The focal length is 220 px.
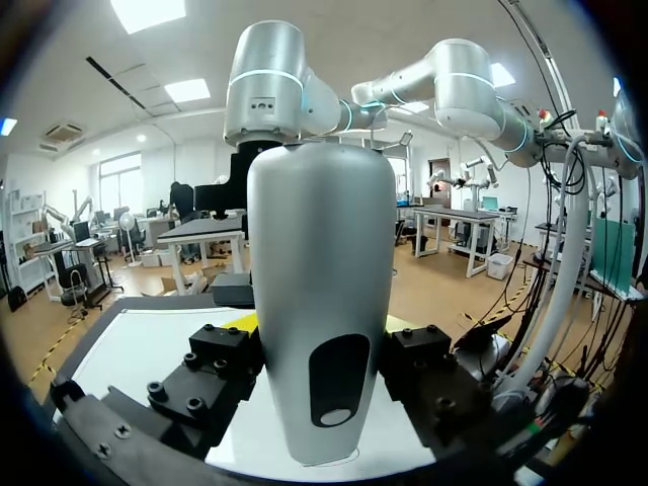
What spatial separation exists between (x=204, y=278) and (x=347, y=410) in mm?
2241

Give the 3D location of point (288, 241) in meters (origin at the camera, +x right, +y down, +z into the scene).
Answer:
(-0.011, 0.001, 0.067)

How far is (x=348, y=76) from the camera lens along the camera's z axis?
2.341 meters

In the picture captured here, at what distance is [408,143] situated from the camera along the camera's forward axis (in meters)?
4.001

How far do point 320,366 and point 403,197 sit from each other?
4540mm

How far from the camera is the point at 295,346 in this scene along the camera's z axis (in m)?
0.072

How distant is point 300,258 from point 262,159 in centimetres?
3.6

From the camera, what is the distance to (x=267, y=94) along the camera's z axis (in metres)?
0.193

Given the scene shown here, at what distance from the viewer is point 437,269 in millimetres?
2567

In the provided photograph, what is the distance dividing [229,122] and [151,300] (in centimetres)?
52.8

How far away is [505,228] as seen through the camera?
3359 mm

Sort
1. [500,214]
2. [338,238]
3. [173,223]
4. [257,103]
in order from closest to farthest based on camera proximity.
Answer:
[338,238] < [257,103] < [500,214] < [173,223]

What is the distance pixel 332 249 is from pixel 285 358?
0.049 m

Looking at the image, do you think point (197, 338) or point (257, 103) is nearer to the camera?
point (197, 338)

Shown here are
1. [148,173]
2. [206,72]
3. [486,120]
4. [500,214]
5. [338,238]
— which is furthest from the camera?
[148,173]

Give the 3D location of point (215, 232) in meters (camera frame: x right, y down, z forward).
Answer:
(-0.749, -0.031, 1.360)

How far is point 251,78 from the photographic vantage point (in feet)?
0.612

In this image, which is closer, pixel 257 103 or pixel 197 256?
pixel 257 103

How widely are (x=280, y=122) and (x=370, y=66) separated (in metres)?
2.817

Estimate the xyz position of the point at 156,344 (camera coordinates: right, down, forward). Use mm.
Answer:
(-311, 202, 270)

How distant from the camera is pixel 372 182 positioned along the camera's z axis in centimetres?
6.7

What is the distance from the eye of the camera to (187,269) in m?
2.756

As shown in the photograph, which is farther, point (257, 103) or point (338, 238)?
point (257, 103)
